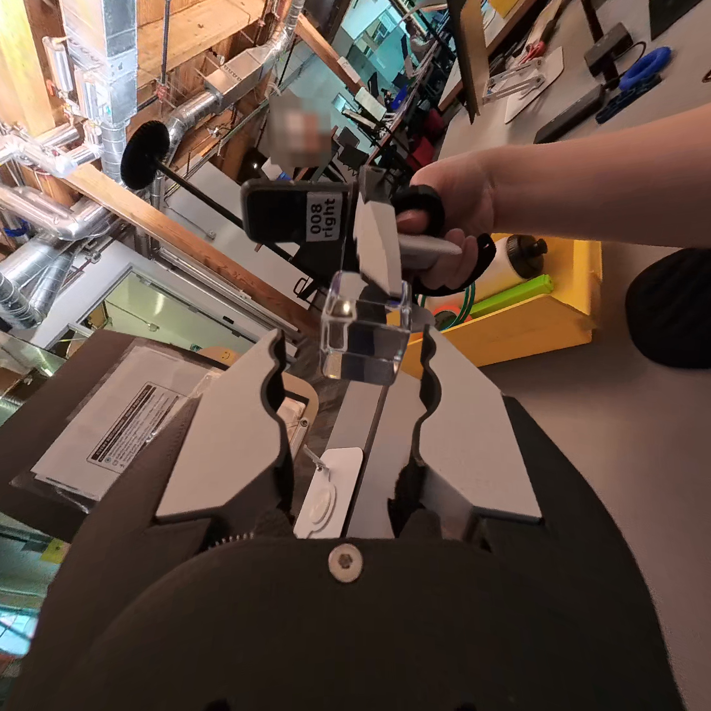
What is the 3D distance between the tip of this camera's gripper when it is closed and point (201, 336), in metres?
5.062

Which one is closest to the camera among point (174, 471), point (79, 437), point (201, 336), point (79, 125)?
point (174, 471)

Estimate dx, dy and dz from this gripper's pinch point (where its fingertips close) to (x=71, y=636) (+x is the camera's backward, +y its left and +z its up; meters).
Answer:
(0.107, 0.043, -0.057)

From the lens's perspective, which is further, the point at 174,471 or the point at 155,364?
the point at 155,364

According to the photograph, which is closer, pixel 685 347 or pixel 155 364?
pixel 685 347

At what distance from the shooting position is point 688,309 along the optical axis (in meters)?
0.252

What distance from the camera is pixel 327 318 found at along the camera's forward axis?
0.415ft

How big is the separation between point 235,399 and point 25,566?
7.653m

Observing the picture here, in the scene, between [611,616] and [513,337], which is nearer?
[611,616]

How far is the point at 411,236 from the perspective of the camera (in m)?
0.175

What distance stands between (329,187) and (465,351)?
0.871 ft

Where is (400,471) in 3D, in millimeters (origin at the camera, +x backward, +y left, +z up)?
(-450, -68, -175)

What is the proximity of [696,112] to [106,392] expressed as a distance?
678mm

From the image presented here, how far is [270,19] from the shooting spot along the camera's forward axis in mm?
4772

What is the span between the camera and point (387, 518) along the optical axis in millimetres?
421

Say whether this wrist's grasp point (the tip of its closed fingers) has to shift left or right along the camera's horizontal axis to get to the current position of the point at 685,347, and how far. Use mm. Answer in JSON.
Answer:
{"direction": "right", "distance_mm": 268}

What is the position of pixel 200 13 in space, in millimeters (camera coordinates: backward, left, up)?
(-3774, 1956, 4326)

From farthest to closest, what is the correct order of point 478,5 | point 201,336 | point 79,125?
point 201,336
point 79,125
point 478,5

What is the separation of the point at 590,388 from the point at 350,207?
29.0 centimetres

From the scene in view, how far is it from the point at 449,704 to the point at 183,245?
11.101 feet

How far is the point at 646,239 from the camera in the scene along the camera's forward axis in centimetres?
21.6

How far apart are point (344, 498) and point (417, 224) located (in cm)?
47.8

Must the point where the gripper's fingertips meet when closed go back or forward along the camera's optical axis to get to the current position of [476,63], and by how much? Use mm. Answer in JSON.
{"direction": "forward", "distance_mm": 710}

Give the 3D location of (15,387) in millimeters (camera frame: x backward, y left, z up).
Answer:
(-4257, 4848, -457)

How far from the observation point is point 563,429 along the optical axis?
299mm

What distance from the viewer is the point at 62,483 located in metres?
0.391

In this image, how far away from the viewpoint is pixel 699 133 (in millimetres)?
179
